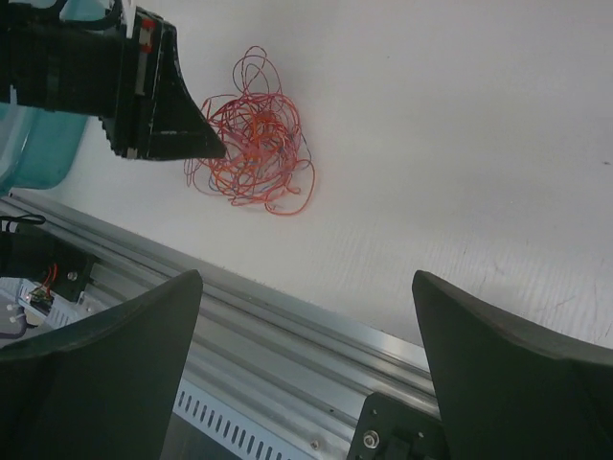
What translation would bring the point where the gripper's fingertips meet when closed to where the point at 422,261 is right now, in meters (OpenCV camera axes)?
(0.100, 0.007, 0.183)

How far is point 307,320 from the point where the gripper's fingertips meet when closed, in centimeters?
23.0

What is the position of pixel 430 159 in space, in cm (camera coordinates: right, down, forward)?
(11.0, -6.9, 34.6)

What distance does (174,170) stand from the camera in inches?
18.92

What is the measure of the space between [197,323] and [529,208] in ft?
1.157

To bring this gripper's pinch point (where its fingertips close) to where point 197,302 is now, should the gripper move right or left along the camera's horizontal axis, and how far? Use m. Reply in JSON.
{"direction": "left", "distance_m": 0.043}

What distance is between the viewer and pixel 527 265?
29.8 cm

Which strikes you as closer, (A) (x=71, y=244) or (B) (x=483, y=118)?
(B) (x=483, y=118)

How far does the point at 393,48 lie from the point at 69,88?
0.982ft

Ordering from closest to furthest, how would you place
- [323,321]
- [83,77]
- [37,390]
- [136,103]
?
[37,390] < [83,77] < [136,103] < [323,321]

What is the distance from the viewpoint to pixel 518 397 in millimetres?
74

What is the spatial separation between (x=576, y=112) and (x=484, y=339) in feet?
0.995

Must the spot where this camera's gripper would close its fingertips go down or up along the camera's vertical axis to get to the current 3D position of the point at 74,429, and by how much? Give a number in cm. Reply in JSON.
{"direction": "down", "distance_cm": 2.0}

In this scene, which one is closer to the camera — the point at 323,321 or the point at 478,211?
the point at 478,211

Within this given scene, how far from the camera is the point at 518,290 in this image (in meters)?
0.297

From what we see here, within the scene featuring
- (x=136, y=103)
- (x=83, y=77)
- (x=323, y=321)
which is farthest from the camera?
(x=323, y=321)

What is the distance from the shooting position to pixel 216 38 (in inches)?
19.46

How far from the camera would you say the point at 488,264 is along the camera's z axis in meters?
0.310

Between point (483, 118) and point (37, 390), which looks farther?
point (483, 118)

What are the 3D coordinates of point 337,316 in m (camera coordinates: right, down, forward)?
(0.025, 0.080, 0.356)

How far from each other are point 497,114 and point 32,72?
1.163ft

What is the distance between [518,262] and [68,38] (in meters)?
0.361

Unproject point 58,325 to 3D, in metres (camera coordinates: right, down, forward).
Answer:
(-0.364, 0.132, 0.526)

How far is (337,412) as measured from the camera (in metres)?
0.339

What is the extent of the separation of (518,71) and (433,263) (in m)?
0.186

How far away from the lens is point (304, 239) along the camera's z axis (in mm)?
386

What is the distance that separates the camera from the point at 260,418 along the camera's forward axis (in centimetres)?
36.9
